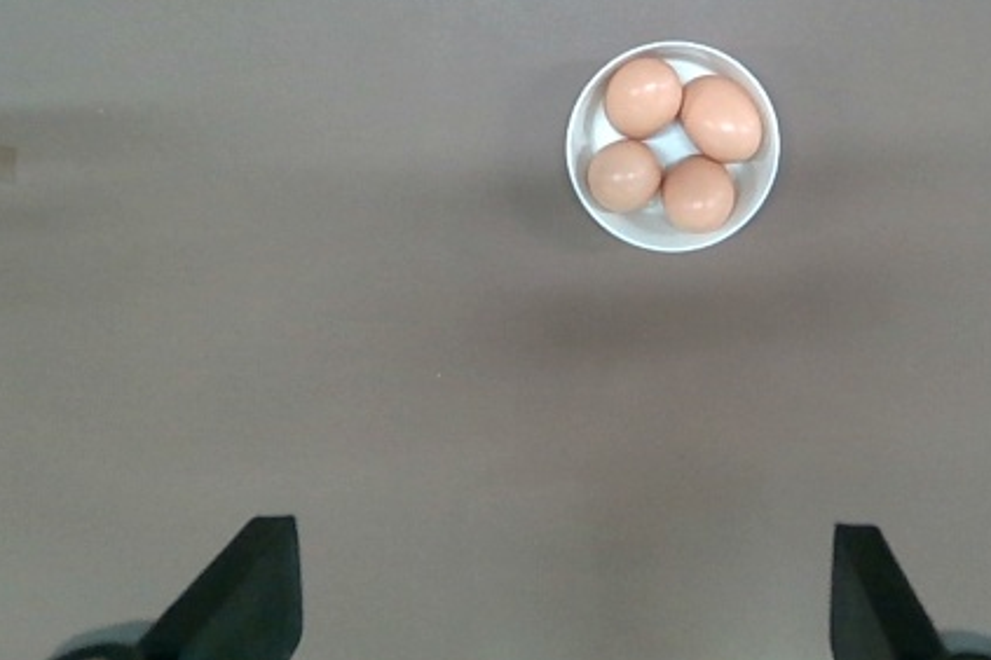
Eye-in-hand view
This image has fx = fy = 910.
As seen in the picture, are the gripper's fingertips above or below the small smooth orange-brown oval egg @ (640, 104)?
below
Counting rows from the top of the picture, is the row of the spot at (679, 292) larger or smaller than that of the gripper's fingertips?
smaller
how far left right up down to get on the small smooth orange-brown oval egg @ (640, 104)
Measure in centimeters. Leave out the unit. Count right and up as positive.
+1.8, +7.9
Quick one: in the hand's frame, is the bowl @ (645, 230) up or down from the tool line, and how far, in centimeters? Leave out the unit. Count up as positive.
+0.7
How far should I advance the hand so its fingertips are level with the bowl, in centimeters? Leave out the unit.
36.3
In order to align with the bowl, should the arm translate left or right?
right
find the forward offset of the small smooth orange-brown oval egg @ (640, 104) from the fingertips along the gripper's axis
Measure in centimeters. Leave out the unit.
34.8
